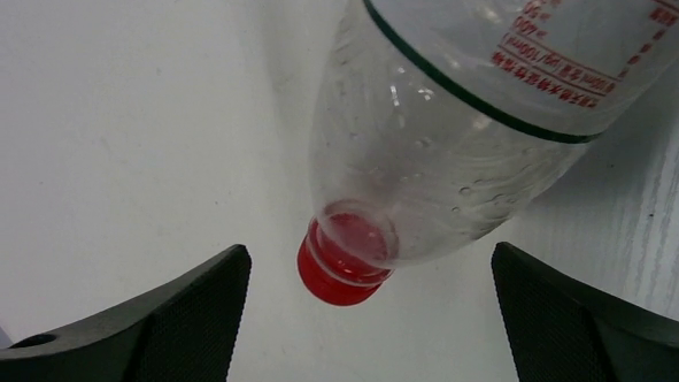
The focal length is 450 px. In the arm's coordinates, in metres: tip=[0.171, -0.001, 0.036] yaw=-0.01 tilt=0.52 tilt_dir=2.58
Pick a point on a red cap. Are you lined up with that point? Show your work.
Red cap: pixel (338, 277)
Where the gripper would land: (372, 248)
Gap right in the picture ≈ -0.007 m
Gap up in the picture ≈ -0.008 m
Picture right, in the arm's axes = (cos(yaw), sin(yaw)) = (cos(-0.01), sin(-0.01)) = (1.000, -0.010)
Picture up, in the arm's axes = (-sin(yaw), cos(yaw)) = (0.010, 1.000)
Move = gap right × picture right + gap up × picture up = -0.007 × (1.000, -0.010) + (-0.008) × (0.010, 1.000) = (-0.007, -0.008) m
Goal = tip + move = (0.171, -0.001) + (-0.007, -0.008) = (0.164, -0.009) m
Distance to move = √((-0.007)² + (-0.008)²) = 0.011 m
Lined up (within 0.02 m)? 0.011 < 0.02, so yes
